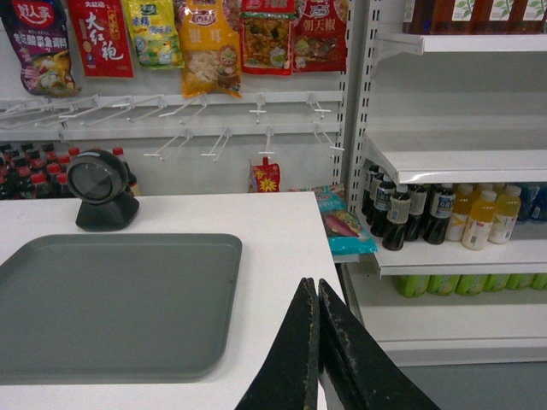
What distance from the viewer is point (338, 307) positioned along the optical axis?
0.085m

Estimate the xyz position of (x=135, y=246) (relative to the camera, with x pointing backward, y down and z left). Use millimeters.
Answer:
(-552, 57, 232)

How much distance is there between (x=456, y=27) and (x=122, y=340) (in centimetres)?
89.9

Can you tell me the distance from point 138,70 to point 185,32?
0.193m

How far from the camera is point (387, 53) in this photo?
92.8 cm

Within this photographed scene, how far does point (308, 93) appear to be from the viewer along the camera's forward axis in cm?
104.6

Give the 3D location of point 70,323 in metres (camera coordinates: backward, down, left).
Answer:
(-0.422, 0.140, 0.259)

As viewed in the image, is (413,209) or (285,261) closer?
(285,261)

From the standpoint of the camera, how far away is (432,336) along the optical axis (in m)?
1.057

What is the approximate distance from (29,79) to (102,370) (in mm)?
950

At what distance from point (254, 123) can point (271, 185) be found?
211mm

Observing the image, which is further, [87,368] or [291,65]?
[291,65]

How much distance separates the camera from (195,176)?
1175mm

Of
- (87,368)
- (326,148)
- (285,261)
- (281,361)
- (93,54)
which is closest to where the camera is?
(281,361)

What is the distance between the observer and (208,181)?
1187mm

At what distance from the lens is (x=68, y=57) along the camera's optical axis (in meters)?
0.918

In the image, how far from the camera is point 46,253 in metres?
0.539
